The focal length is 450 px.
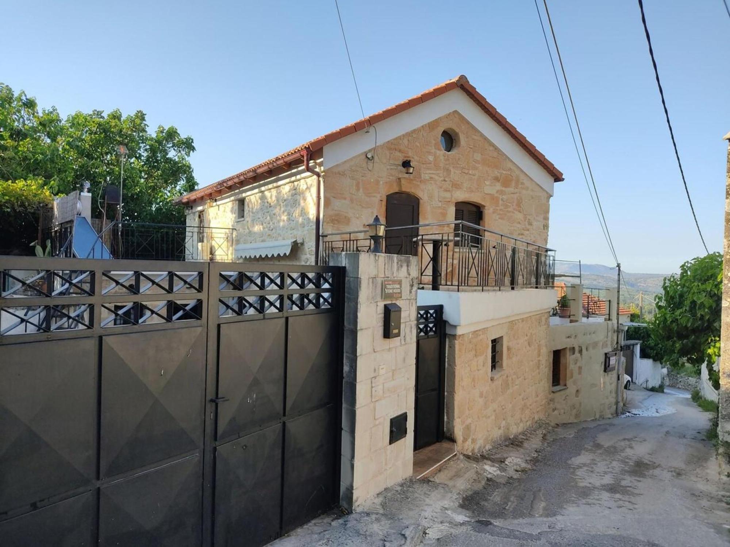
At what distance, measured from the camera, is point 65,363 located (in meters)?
2.75

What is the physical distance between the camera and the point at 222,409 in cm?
364

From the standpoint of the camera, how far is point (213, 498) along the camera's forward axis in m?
3.58

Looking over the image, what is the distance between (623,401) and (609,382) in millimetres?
3424

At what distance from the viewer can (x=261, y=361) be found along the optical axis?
13.1ft

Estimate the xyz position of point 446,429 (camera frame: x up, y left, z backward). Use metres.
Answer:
(-2.37, -1.24, -6.88)

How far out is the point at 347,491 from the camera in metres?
4.68

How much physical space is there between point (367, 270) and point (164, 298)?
210 centimetres

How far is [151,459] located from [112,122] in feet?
71.4

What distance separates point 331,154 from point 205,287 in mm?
5514

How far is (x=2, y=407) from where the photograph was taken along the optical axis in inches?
98.4

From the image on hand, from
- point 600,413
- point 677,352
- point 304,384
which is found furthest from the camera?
point 600,413

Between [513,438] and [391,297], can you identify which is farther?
[513,438]

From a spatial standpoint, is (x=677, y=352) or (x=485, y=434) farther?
(x=677, y=352)

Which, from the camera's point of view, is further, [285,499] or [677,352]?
[677,352]

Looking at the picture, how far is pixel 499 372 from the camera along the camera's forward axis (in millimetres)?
8250

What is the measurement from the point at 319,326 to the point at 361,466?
1.55 m

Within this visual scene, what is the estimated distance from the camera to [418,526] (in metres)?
4.32

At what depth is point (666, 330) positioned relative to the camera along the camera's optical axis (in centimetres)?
1084

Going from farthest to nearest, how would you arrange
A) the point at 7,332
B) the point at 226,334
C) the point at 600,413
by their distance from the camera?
1. the point at 600,413
2. the point at 226,334
3. the point at 7,332

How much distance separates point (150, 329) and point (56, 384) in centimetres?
64

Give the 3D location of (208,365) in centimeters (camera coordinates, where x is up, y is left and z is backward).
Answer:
(-73, 123, -355)

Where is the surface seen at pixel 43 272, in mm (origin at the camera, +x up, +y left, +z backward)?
(3, 1943, -2730)
